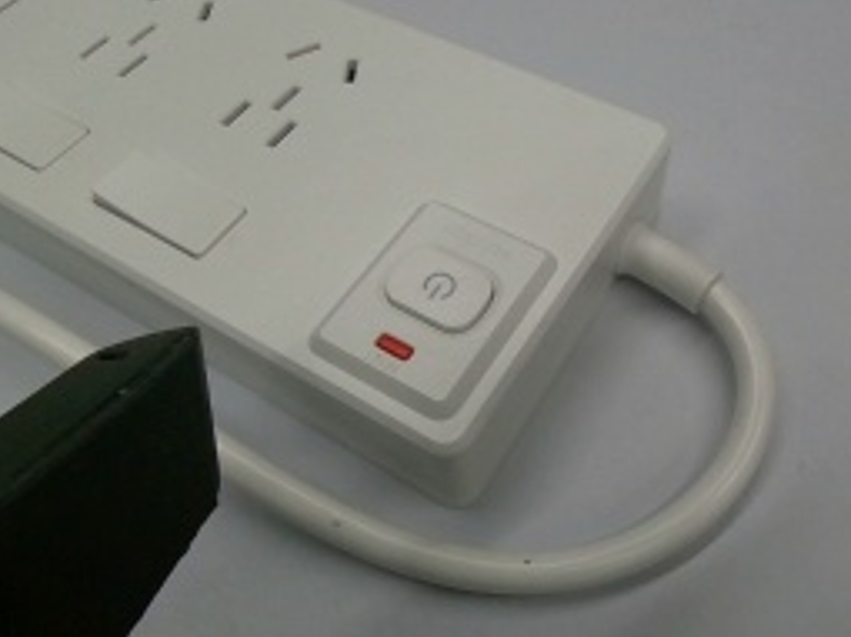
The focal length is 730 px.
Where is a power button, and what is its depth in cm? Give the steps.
Position in the image: (438, 288)
Edges: (393, 265), (486, 311)
Apparent span = sqrt((486 - 393)^2 + (311 - 265)^2) = 104 px
Actual span ≈ 1.9 cm
Distance from the camera = focal length * actual span / apparent span = 730 * 1.9 / 104 = 13.3 cm
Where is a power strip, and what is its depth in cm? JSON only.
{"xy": [312, 185], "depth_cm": 14.2}
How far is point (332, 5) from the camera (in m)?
0.172
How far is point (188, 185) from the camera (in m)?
0.142
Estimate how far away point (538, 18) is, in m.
0.207
